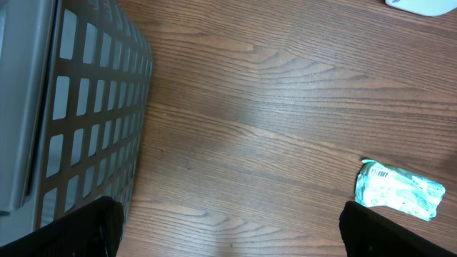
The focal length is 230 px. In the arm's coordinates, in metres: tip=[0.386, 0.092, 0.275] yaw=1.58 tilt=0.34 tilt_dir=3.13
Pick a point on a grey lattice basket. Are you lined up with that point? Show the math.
Grey lattice basket: at (97, 67)
Where the gripper would land: (228, 129)
Error right in the picture ≈ -0.096 m
Error up in the picture ≈ 0.069 m
Picture right, in the arm's axes = (cos(yaw), sin(yaw)) = (cos(1.58), sin(1.58)) = (-0.009, 1.000)
Picture up, in the arm's axes = (-sin(yaw), cos(yaw)) = (-1.000, -0.009)
Move = error right * picture right + error up * picture up = -0.096 * (-0.009, 1.000) + 0.069 * (-1.000, -0.009) = (-0.068, -0.097) m
New position = tip + move = (0.386, 0.092) + (-0.068, -0.097) = (0.318, -0.005) m
Length of the move = sqrt((-0.068)^2 + (-0.097)^2) = 0.118 m
Lined up (within 0.02 m)? 0.118 >= 0.02, so no
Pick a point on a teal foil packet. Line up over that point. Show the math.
Teal foil packet: at (393, 188)
Where the gripper would land: (228, 129)
Error right in the picture ≈ 0.262 m
Error up in the picture ≈ -0.089 m
Picture right, in the arm's axes = (cos(yaw), sin(yaw)) = (cos(1.58), sin(1.58)) = (-0.009, 1.000)
Picture up, in the arm's axes = (-sin(yaw), cos(yaw)) = (-1.000, -0.009)
Move = error right * picture right + error up * picture up = 0.262 * (-0.009, 1.000) + (-0.089) * (-1.000, -0.009) = (0.087, 0.263) m
New position = tip + move = (0.386, 0.092) + (0.087, 0.263) = (0.473, 0.355) m
Length of the move = sqrt(0.087^2 + 0.263^2) = 0.277 m
Lined up to begin with (within 0.02 m)? 0.277 >= 0.02, so no
